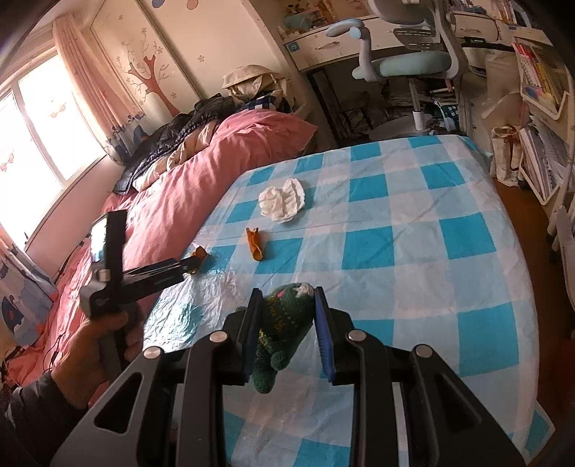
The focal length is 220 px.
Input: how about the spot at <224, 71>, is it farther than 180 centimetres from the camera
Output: Nope.
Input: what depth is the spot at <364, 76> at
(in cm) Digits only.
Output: 59.0
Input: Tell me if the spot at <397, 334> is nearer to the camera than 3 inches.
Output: Nope.
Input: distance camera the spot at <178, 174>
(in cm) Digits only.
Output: 63.5
